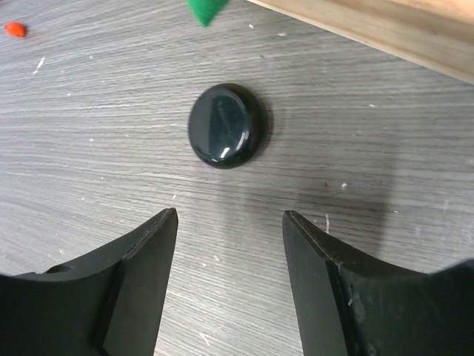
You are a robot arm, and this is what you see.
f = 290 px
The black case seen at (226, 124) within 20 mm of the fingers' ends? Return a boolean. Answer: False
